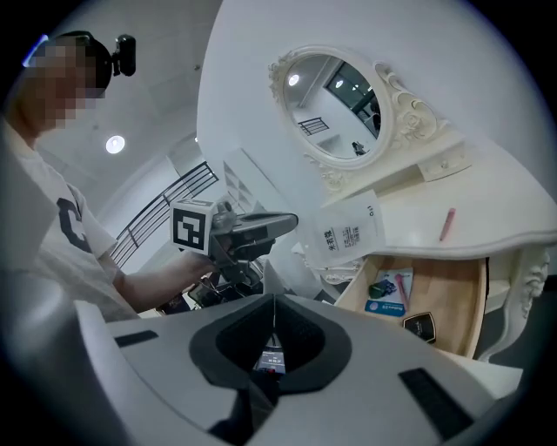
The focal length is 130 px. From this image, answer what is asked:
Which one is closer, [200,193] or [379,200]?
[379,200]

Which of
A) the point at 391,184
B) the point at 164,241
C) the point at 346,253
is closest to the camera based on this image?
the point at 346,253

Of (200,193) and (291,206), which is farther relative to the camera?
(200,193)

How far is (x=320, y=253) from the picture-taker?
0.22 m

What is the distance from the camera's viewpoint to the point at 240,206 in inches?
83.58

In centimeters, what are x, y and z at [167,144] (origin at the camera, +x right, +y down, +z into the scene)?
(-343.1, -270.3, 303.8)

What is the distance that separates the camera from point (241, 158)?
53.99 inches

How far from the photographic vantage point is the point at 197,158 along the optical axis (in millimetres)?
3433

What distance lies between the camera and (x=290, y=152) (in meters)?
0.90

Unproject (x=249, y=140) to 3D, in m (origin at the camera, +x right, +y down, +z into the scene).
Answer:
(-0.269, -0.900, 1.177)

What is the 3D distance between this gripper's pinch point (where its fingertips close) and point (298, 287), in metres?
1.39

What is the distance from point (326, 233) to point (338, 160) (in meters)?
0.60

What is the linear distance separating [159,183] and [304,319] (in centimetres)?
486.3

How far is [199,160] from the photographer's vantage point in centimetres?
343.8

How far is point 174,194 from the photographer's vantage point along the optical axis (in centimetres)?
315.2

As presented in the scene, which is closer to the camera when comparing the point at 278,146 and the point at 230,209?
the point at 230,209

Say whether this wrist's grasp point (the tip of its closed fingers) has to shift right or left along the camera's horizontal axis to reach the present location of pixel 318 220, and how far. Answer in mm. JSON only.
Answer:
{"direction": "right", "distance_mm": 78}

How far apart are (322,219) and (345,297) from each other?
257mm

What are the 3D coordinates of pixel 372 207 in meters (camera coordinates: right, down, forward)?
(0.160, -0.036, 0.190)

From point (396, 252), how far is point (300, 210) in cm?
114.3

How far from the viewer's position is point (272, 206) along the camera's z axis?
138.8 cm

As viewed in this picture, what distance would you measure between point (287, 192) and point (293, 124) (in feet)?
2.27

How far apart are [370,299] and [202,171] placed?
4.34m

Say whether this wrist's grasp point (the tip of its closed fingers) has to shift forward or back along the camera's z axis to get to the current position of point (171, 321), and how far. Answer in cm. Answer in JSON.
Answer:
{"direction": "back", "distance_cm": 5.6}

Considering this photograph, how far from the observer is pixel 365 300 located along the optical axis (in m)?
0.32

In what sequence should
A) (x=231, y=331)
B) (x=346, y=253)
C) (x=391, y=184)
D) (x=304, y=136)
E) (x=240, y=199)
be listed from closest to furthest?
1. (x=231, y=331)
2. (x=346, y=253)
3. (x=391, y=184)
4. (x=304, y=136)
5. (x=240, y=199)

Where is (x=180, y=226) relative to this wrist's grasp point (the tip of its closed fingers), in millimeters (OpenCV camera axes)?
(-124, -57, 52)
